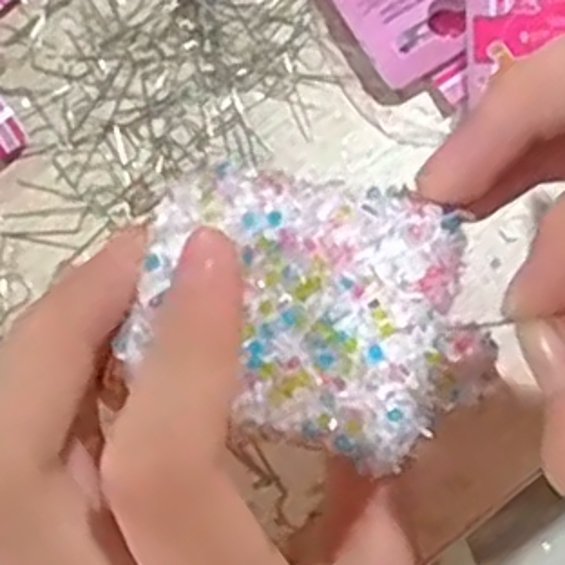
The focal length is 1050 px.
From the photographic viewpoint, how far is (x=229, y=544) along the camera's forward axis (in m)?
0.17

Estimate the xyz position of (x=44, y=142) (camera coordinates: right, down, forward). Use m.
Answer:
(-0.064, -0.038, 0.284)

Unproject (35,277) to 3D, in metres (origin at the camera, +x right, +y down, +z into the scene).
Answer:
(-0.065, -0.001, 0.273)

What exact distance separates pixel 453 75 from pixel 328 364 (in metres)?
0.13

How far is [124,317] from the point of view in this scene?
0.617 feet

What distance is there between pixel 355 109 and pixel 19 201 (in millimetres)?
95

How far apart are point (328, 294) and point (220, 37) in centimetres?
13.5

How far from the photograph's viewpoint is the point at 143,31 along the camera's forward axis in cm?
29.4

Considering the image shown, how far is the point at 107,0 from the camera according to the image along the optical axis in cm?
29.6

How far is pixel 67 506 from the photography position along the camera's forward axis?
6.70 inches

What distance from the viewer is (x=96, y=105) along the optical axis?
28.8cm

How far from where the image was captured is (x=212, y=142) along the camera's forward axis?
0.938ft

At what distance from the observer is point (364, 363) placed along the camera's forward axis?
0.18 m

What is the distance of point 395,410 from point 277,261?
3.4 centimetres

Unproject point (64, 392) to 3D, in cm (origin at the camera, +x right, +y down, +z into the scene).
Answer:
(-3.7, 1.8, 17.5)

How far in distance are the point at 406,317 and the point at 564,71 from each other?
48mm

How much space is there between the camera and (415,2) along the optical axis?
0.943 feet
